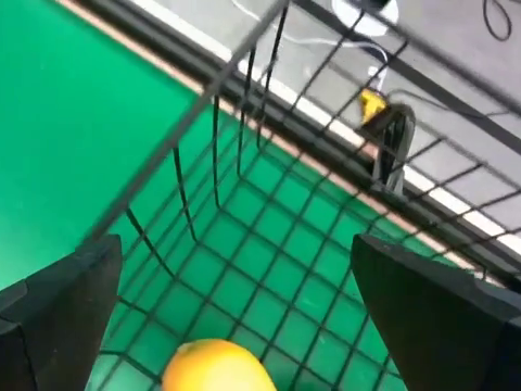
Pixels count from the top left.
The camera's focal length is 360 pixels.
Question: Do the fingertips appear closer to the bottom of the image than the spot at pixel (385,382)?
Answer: no

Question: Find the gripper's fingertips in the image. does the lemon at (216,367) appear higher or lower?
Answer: lower

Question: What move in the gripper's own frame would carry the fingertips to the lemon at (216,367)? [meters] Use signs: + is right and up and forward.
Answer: (-0.009, -0.097, 0.048)

